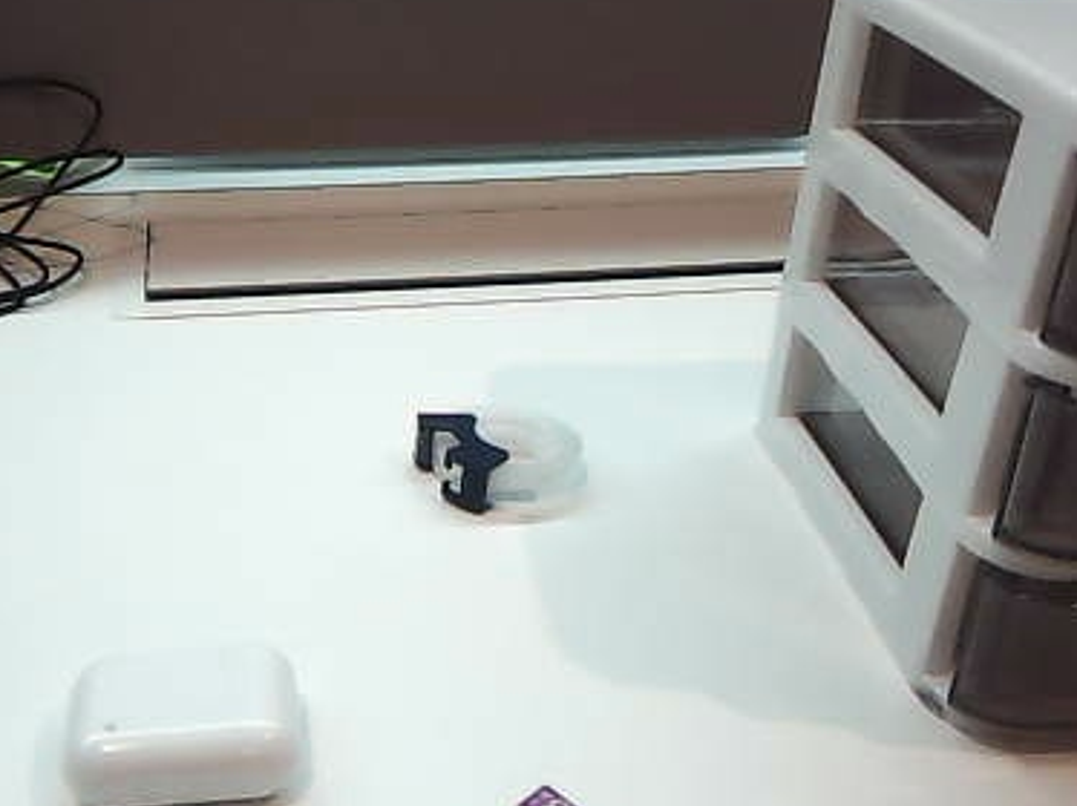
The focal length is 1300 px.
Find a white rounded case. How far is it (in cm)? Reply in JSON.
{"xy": [185, 729], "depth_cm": 30.0}
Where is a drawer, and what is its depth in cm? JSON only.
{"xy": [1049, 332], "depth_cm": 28.2}
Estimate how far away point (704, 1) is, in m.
0.629
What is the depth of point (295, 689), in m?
0.318
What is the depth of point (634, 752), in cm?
32.3
